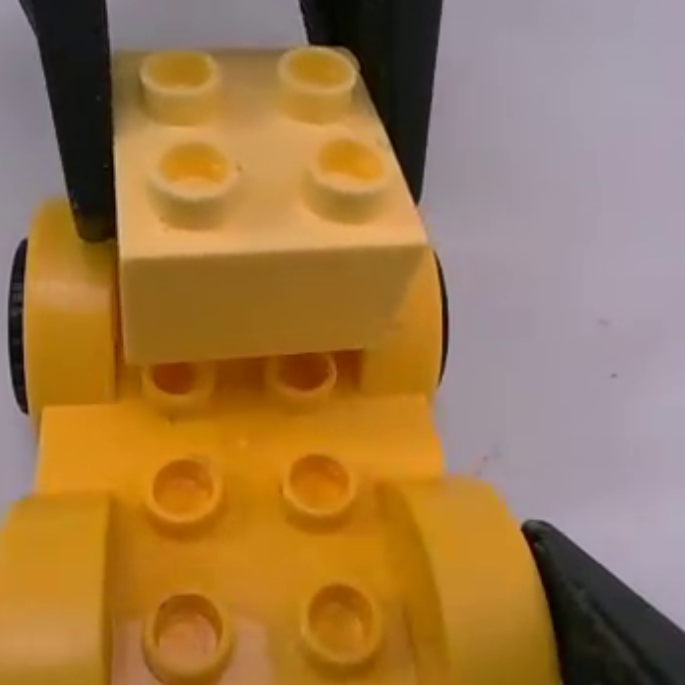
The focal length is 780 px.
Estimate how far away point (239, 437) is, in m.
0.10
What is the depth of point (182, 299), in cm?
8.4
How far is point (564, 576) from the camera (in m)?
0.08
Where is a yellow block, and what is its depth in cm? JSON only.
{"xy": [271, 228], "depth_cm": 8.3}
